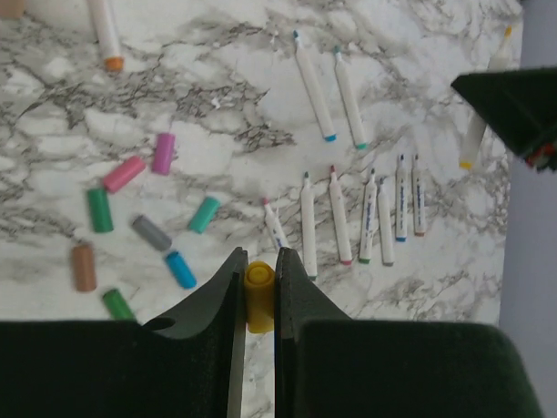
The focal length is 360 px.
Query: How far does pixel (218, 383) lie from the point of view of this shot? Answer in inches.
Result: 3
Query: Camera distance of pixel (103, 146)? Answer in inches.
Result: 10
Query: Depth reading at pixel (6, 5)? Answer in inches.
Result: 8
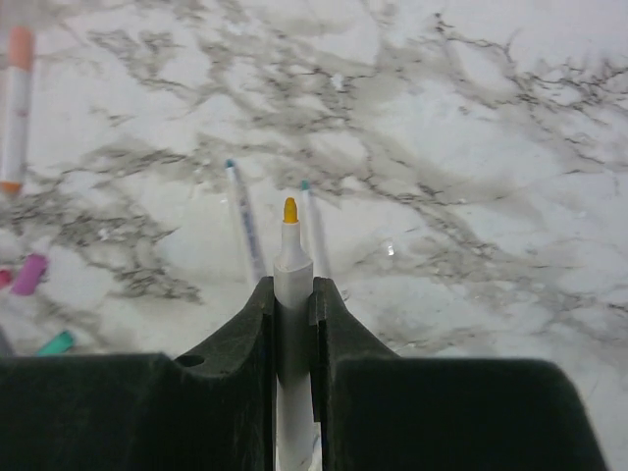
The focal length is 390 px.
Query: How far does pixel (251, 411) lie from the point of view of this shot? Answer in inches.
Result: 3
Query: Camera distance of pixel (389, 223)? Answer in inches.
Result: 11
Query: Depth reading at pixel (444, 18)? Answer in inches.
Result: 11
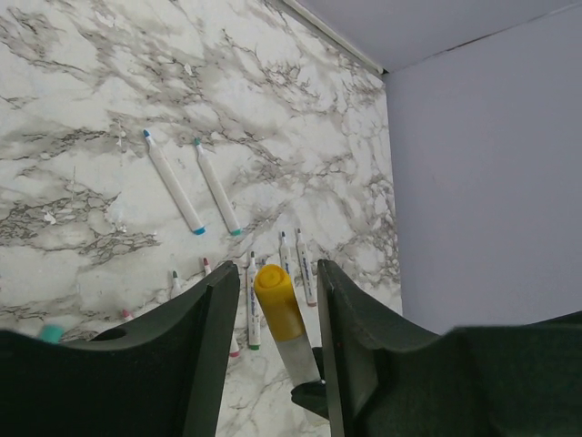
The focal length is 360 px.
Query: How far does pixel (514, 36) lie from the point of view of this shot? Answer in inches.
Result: 26
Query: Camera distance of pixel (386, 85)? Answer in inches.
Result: 33
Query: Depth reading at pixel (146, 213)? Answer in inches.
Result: 13
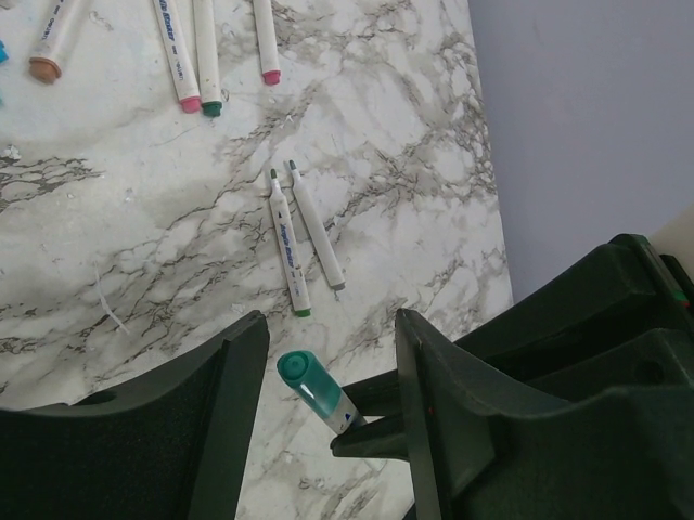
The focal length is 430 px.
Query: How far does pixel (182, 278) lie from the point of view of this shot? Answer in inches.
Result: 10
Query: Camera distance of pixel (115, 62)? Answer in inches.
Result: 9
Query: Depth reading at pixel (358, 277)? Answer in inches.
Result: 15
